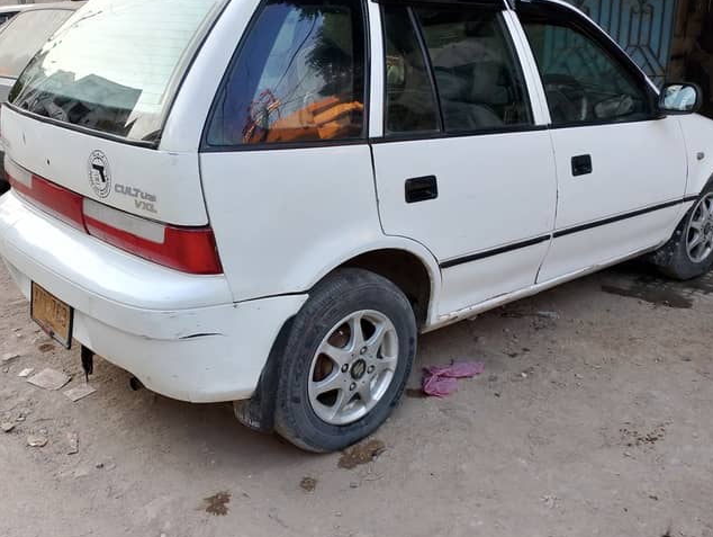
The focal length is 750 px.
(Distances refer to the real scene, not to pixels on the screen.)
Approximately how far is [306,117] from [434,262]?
0.84 metres

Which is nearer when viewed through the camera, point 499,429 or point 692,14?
point 499,429

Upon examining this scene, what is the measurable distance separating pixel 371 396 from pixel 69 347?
1.23 m

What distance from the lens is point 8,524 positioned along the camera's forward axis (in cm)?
260

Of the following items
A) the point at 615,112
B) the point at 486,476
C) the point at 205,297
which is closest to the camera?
the point at 205,297

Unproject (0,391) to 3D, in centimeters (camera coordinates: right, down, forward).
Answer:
(-167, 58, 346)

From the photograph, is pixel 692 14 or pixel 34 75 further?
pixel 692 14

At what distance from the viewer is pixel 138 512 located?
2.69 m

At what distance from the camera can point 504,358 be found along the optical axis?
12.6 ft

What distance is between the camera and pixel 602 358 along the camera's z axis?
3833 mm

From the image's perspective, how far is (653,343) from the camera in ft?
13.1

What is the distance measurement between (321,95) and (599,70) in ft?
6.21

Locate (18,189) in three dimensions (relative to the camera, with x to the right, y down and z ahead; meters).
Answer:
(-1.50, -0.35, 3.25)

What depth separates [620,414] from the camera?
131 inches

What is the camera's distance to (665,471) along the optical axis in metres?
2.95

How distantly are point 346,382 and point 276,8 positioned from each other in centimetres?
144

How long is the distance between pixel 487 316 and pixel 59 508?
2492 mm

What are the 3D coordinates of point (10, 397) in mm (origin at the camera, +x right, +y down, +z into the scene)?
(-1595, 597, 3401)

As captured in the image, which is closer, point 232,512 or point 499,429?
point 232,512

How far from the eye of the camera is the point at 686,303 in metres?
4.49

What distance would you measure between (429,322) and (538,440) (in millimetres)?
654

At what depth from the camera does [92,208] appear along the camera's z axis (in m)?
2.70

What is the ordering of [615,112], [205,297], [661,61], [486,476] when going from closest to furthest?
[205,297] < [486,476] < [615,112] < [661,61]
